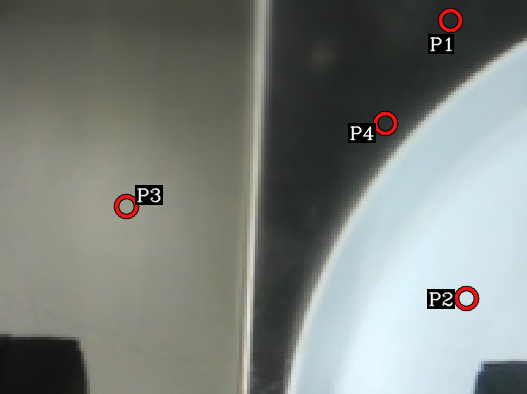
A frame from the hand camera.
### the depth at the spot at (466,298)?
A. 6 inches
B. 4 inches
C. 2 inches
A

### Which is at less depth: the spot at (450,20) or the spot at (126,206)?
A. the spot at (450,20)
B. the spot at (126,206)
A

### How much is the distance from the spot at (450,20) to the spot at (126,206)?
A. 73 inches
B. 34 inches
B

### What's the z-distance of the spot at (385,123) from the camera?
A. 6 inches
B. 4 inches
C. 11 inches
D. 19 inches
A

